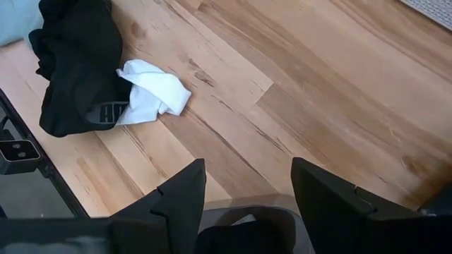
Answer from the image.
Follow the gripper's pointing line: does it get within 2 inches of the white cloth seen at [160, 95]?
No.
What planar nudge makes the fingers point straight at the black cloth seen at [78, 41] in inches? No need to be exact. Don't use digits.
Left nine inches / up two inches.
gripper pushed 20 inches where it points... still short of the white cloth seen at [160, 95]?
No.
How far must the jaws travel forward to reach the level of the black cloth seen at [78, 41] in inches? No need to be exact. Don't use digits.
Nine inches.
